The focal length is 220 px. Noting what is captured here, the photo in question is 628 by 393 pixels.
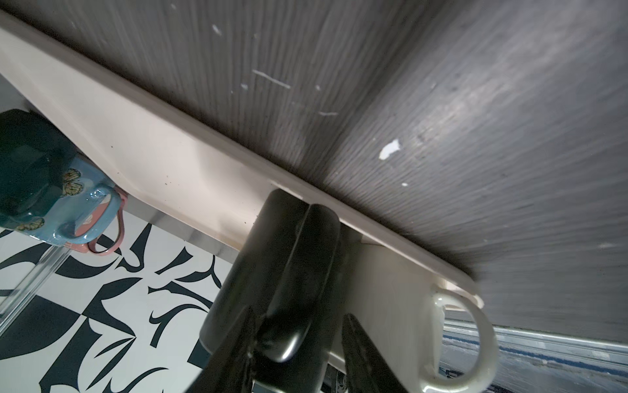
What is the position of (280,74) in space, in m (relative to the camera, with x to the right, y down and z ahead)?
(-0.008, -0.046, 0.086)

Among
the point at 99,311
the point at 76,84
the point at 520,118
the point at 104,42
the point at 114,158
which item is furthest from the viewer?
the point at 99,311

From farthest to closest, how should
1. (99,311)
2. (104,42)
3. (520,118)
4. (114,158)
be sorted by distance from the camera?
(99,311) > (114,158) > (104,42) > (520,118)

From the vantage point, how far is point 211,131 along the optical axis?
0.411ft

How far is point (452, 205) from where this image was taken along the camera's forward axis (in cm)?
10.6

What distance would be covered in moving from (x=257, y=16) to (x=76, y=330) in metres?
0.922

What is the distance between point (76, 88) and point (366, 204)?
0.705 ft

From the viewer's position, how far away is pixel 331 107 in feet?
0.293

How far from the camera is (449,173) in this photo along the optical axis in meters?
0.092

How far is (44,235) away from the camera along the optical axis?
29.2cm

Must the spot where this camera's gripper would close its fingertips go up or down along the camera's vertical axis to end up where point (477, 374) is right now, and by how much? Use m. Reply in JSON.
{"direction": "down", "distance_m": 0.035}

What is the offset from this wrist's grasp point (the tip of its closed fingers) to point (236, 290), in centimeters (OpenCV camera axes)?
(-3.5, -0.1, 3.1)

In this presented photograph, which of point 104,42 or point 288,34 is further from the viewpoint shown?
point 104,42

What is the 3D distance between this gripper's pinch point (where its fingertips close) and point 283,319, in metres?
0.018

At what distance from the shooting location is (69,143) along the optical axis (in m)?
0.279

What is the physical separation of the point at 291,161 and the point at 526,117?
9.8cm

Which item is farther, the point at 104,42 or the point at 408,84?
the point at 104,42

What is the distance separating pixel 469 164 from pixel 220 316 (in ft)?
0.448

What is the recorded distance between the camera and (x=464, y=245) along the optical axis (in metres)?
0.128

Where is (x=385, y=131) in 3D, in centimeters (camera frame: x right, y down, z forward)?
(3.4, -2.5, 8.8)

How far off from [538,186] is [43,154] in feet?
1.373

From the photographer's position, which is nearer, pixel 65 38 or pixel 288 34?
pixel 288 34

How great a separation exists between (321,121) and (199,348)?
2.700ft

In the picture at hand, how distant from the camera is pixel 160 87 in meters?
0.122

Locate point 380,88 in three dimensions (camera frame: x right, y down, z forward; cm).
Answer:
(2.8, -3.5, 7.5)

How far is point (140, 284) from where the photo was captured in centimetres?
70.0

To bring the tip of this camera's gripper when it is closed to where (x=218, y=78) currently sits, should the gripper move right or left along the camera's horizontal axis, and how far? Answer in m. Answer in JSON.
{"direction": "left", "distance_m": 0.036}
